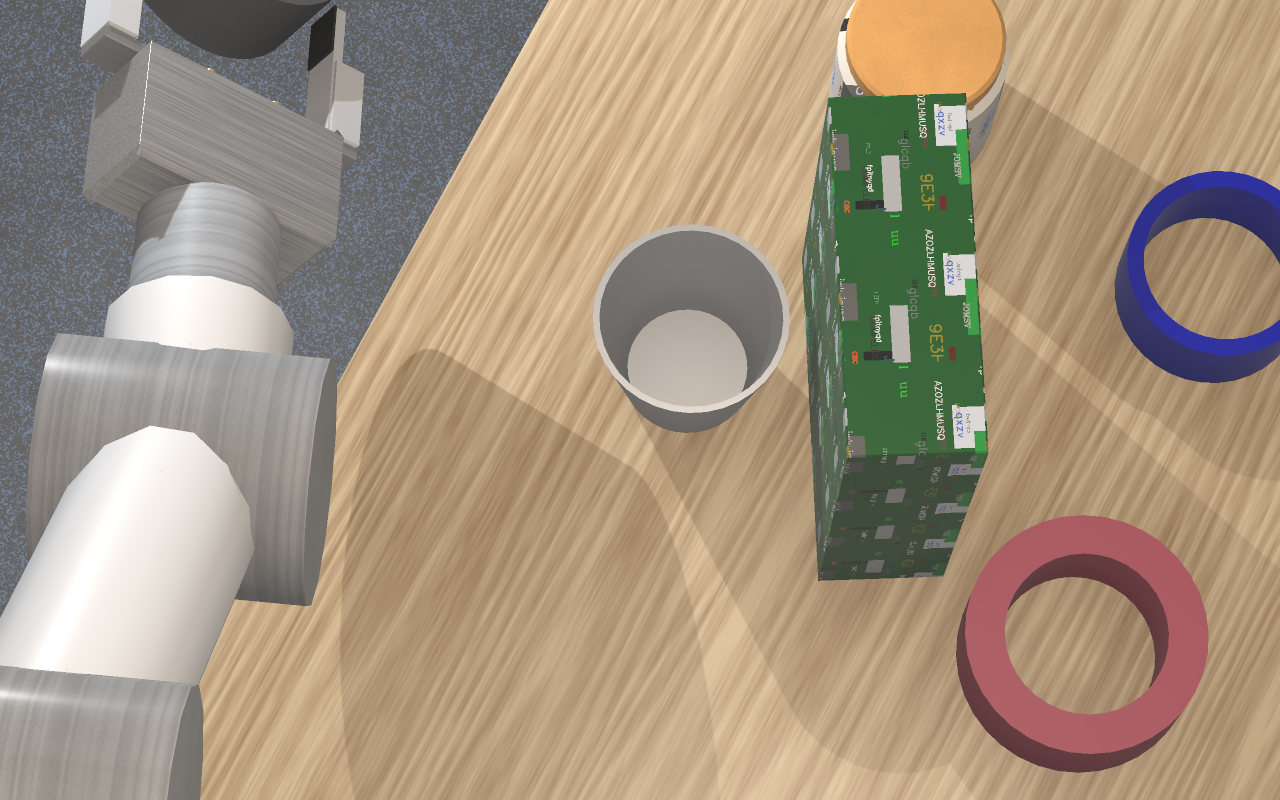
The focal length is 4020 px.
[request] Is the box located at x=893, y=336 out past 4 m from the camera?
[reply] No
[request] Let me check the distance from the spot at x=1005, y=124 to the spot at x=1214, y=715. In m, please. Number only.
[reply] 0.31
[request] For this image, is the cup located at x=690, y=324 less than 3.1 m away from the camera?
[reply] Yes
[request] For this photo, is the spot at x=876, y=470 or the spot at x=496, y=137 closer to the camera?
[reply] spot at x=876, y=470
[request] Find the depth of the spot at x=658, y=379. In m, please. Number only.
[reply] 1.94
[request] How far into the scene is the spot at x=1165, y=355, counting from the camera? In m, please. Number only.
[reply] 1.92
[request] I need to know if the spot at x=1181, y=750 is closer than 1.1 m to the camera.
[reply] No
